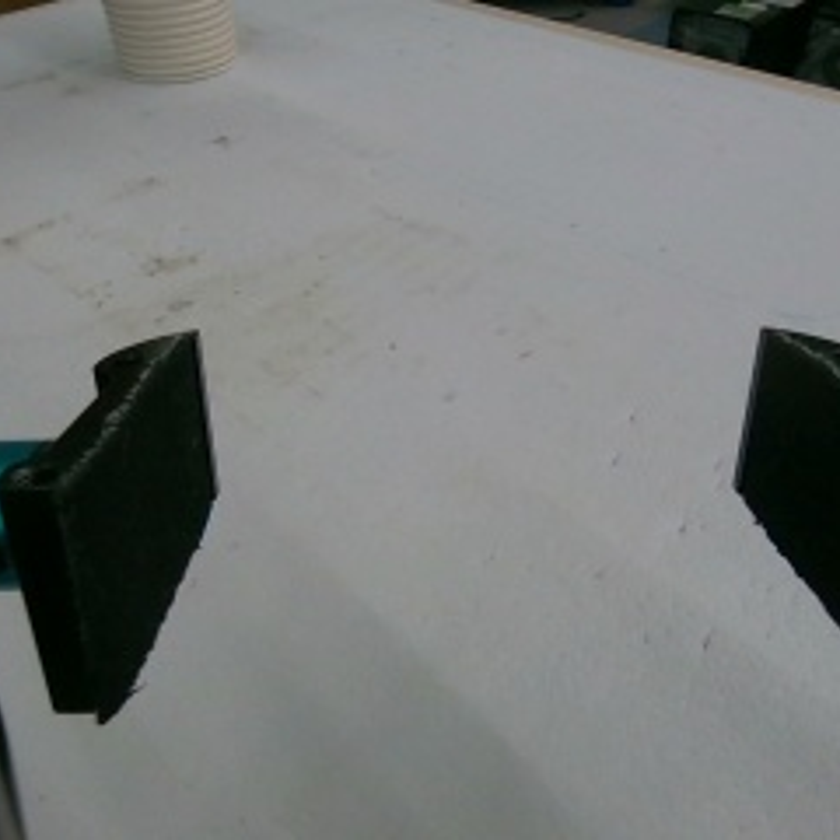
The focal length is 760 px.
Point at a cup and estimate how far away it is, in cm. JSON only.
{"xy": [173, 40], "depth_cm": 43.2}
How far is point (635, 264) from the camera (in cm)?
29.1
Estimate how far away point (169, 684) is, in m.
0.17
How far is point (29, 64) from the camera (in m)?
0.47
